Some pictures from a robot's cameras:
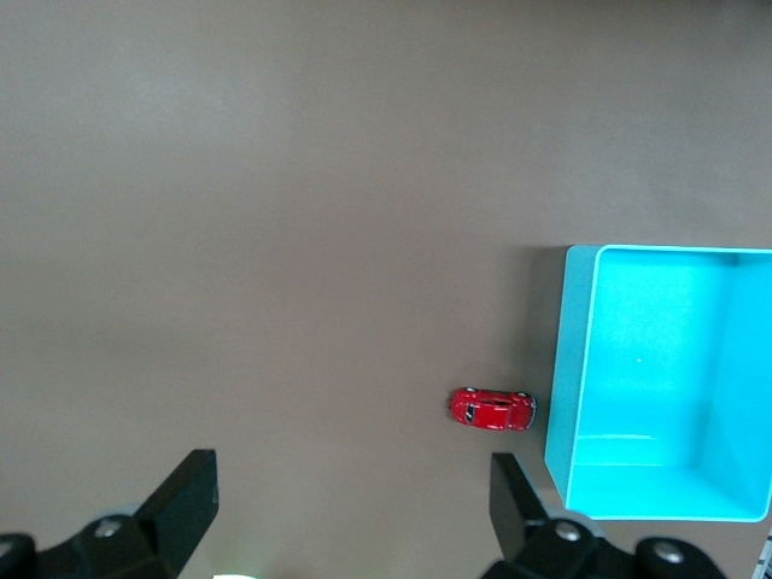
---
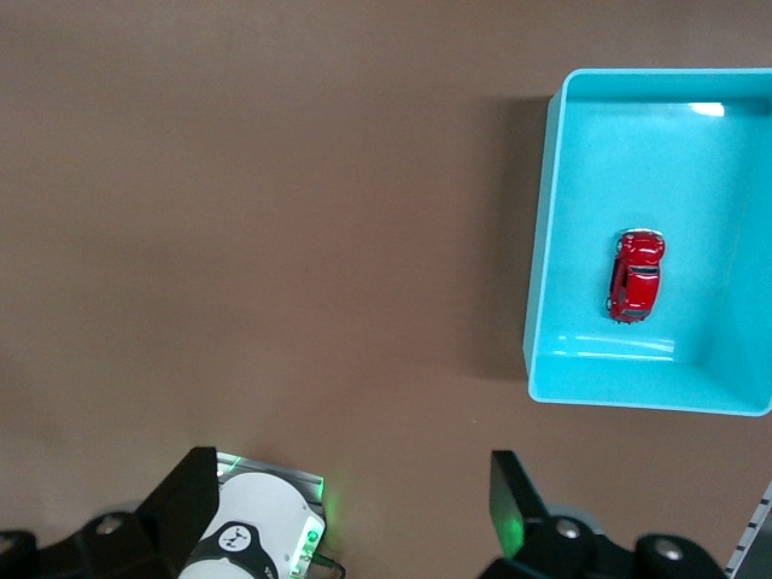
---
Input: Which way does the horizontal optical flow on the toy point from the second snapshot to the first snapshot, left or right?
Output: left
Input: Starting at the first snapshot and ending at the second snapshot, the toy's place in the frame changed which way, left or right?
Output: right
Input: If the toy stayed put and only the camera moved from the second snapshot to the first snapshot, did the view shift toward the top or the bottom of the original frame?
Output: the top
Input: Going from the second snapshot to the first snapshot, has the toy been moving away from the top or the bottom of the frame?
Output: the top
